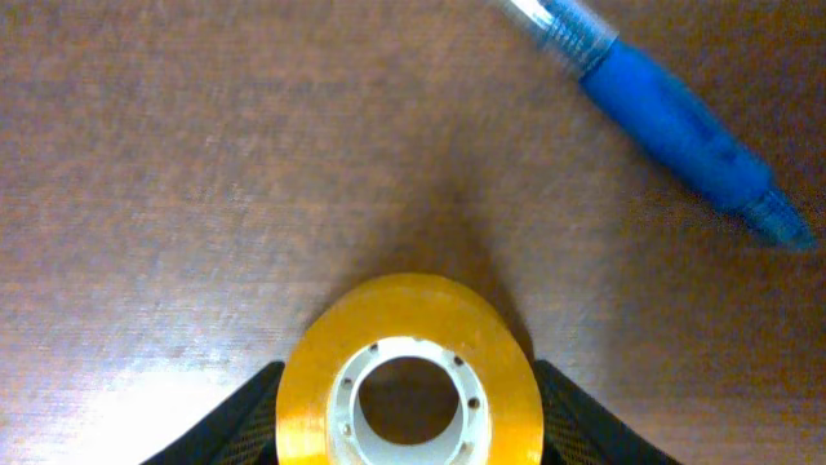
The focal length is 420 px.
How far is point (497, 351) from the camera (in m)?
0.079
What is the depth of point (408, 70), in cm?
9.3
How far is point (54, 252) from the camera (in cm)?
10.3
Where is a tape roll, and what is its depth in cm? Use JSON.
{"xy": [411, 315], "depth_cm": 7.9}
